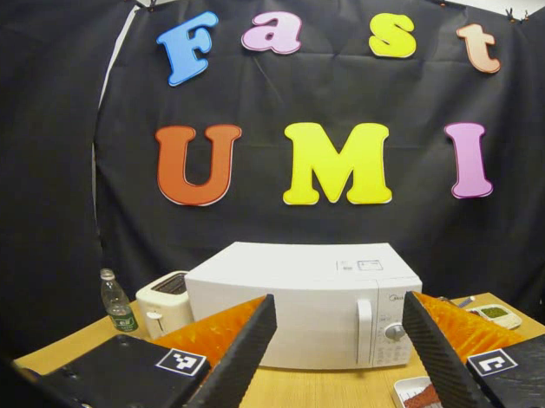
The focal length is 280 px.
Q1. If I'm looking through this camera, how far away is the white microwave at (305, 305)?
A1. The distance from the camera to the white microwave at (305, 305) is 39.5 centimeters.

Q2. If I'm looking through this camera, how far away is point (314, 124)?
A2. The distance from the camera to point (314, 124) is 80.3 centimeters.

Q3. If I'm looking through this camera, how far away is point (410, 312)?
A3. The distance from the camera to point (410, 312) is 12.8 centimeters.

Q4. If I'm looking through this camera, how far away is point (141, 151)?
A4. The distance from the camera to point (141, 151) is 84.8 centimeters.

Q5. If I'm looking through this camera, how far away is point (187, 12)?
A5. The distance from the camera to point (187, 12) is 84.6 centimeters.

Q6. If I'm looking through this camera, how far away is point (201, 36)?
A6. The distance from the camera to point (201, 36) is 84.1 centimeters.

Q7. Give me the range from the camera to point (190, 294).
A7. In camera coordinates, point (190, 294) has a depth of 43.4 centimeters.

